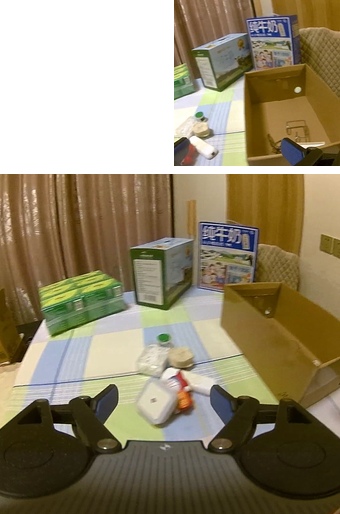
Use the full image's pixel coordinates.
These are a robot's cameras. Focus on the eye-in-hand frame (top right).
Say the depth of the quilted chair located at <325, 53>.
77.8 cm.
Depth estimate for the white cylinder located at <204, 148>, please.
37.6 cm.
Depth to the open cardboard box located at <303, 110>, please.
49.0 cm.
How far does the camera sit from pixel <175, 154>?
8.7 cm.
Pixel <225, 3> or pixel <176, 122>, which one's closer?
Pixel <176, 122>.
